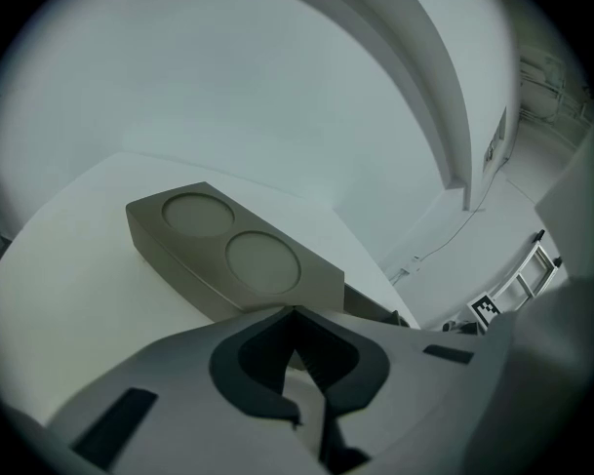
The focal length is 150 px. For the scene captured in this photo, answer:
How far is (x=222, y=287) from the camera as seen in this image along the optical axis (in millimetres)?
109

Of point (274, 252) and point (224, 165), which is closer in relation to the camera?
point (274, 252)

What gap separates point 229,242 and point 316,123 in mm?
435

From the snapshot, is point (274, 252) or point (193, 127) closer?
point (274, 252)

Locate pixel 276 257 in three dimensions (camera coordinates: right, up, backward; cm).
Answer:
(-2.3, -2.2, -16.0)

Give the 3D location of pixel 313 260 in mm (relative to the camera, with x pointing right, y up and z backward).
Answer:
(21, -29, -182)

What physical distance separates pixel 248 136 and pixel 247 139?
0.011 metres

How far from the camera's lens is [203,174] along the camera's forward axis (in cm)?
31.5

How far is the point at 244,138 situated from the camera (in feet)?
1.133

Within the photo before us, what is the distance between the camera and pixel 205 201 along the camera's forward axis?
168 millimetres

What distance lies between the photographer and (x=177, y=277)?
0.377 ft

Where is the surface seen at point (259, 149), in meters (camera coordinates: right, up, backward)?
(-0.106, 0.254, -0.380)

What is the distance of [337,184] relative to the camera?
556 mm

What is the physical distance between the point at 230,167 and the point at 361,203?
0.589 metres

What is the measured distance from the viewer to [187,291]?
0.120 metres

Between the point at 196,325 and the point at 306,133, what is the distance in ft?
1.656

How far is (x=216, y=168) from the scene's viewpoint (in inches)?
14.42

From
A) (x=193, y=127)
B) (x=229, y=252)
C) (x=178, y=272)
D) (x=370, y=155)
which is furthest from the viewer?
(x=370, y=155)

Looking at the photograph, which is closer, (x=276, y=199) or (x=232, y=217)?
(x=232, y=217)

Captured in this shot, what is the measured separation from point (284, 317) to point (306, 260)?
0.095m

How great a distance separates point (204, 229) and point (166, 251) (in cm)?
4.8

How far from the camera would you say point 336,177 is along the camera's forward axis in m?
0.527

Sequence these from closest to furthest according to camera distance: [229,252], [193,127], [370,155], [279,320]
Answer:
[279,320]
[229,252]
[193,127]
[370,155]
